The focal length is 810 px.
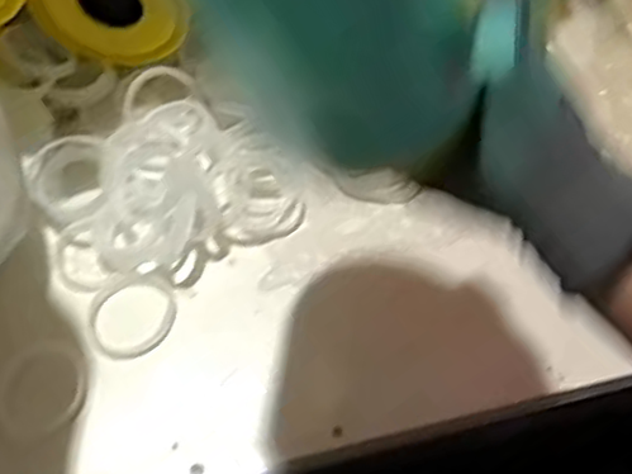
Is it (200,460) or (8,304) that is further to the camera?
(8,304)

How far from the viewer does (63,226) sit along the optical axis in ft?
2.10

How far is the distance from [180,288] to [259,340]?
0.244 feet

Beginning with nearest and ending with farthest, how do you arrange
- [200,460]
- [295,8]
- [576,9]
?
[295,8]
[200,460]
[576,9]

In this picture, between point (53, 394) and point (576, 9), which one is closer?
point (53, 394)

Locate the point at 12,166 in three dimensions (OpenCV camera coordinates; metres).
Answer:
(-0.233, -0.054, 0.618)

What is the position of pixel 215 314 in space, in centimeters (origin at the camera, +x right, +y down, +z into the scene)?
(-7.5, 5.9, 60.9)

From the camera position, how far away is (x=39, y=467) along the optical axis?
53.3 cm

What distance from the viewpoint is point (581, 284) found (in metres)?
0.40

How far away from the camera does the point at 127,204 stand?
63.8 cm

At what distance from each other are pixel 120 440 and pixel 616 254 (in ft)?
1.12

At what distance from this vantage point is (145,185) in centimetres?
64.8

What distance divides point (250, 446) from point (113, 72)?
1.140 ft

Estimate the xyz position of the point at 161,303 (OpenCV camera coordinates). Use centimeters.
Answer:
(-11.6, 5.0, 60.6)

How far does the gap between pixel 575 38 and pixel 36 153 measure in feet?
1.71

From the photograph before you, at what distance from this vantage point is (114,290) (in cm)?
61.2

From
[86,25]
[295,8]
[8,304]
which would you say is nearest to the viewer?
[295,8]

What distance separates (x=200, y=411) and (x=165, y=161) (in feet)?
0.66

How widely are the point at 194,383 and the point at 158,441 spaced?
48mm

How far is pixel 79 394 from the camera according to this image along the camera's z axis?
0.56 meters

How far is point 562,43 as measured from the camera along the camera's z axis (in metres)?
0.80

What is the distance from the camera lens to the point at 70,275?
0.62m

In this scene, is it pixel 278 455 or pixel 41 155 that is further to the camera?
pixel 41 155
